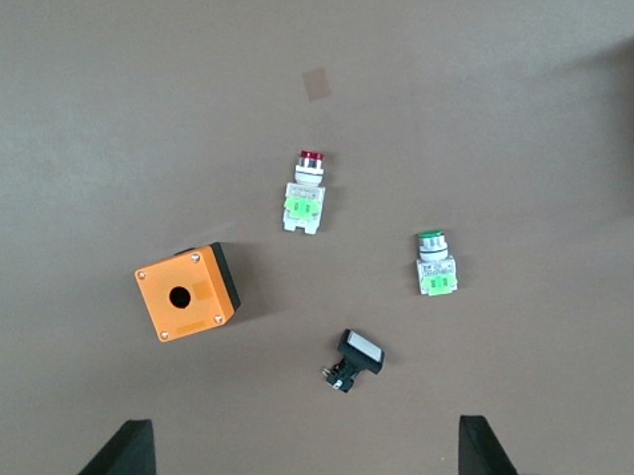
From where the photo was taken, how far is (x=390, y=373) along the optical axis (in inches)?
22.16

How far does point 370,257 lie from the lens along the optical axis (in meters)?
0.546

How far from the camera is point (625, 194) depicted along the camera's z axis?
0.511 metres

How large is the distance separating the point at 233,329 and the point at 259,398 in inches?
3.32

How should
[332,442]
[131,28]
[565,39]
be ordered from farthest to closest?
1. [332,442]
2. [131,28]
3. [565,39]

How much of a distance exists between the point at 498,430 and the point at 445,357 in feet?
0.342

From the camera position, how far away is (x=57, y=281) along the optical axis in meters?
0.584

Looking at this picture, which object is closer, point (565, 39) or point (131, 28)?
point (565, 39)

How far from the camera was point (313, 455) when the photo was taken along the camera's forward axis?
58.6 centimetres

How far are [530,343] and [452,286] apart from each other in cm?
11.7

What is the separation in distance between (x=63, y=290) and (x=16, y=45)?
0.866 feet

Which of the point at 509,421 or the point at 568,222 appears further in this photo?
the point at 509,421

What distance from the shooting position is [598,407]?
545 millimetres

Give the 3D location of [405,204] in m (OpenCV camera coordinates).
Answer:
(0.093, -0.035, 0.535)

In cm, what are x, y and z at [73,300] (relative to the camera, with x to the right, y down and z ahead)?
(-27.0, 7.0, 58.6)

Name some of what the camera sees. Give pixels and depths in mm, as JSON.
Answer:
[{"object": "orange box", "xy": [185, 293], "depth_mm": 517}]

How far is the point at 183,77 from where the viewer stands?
0.538m

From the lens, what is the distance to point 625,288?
0.524 metres
